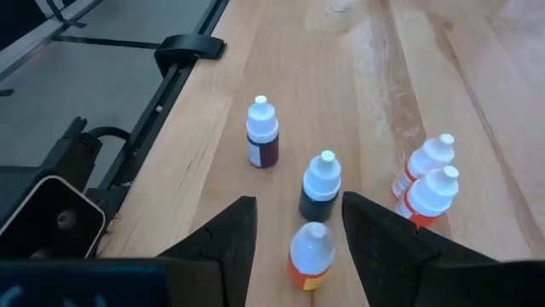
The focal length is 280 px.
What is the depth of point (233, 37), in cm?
26.9
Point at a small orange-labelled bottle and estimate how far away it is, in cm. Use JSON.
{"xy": [311, 258], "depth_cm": 10.3}
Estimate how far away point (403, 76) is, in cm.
22.9
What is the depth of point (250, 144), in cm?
16.1
